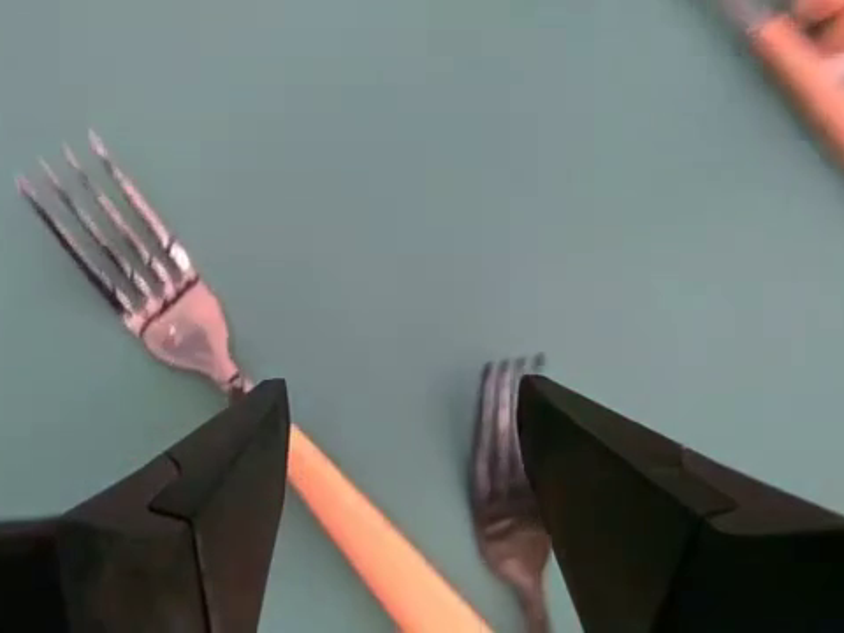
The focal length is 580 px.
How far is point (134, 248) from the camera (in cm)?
16.4
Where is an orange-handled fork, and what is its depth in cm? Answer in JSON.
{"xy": [159, 289], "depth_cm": 16.4}
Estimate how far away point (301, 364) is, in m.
0.172
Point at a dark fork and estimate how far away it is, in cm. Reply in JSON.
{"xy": [498, 461], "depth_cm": 18.2}
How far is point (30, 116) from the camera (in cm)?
16.1
